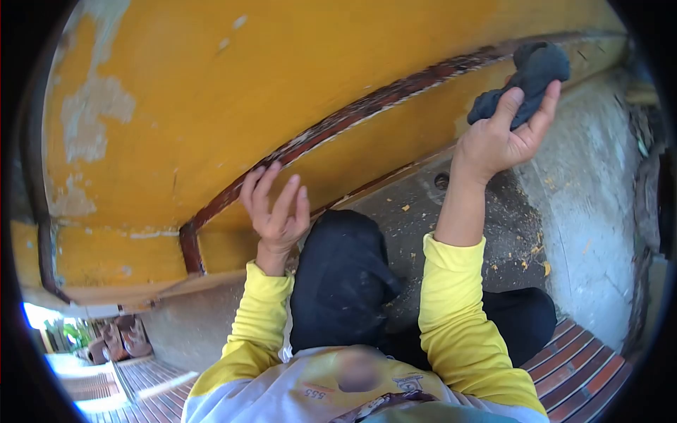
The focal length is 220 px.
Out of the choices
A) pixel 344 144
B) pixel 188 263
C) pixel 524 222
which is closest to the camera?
pixel 344 144

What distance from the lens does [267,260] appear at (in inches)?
13.03

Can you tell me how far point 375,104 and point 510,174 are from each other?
0.514 m

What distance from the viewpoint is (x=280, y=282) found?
0.338 meters

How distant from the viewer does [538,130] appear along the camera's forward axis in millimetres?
128

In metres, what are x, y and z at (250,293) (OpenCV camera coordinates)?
(-0.155, 0.152, 0.323)

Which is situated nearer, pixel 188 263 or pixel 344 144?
pixel 344 144

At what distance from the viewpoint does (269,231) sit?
0.285 metres

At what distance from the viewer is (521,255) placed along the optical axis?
456mm

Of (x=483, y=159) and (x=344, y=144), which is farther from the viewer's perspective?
(x=344, y=144)

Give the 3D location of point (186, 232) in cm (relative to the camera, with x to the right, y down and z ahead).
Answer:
(-30.7, 5.6, 34.6)

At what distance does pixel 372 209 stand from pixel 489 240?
36.5 cm

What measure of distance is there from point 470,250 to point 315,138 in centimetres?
24.3

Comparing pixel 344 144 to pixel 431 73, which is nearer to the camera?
pixel 431 73

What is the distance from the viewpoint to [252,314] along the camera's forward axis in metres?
0.313

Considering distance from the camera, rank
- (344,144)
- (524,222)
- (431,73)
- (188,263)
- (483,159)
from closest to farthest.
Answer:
(483,159)
(431,73)
(344,144)
(188,263)
(524,222)

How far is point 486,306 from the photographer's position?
24.6cm

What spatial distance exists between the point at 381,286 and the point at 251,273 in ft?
0.711

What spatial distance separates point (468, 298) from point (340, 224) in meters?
0.212

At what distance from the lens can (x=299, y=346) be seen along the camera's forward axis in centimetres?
35.2

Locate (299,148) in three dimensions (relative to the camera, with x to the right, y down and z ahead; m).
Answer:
(-0.056, -0.075, 0.279)

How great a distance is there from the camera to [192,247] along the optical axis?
0.347m

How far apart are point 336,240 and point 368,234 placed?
0.045m
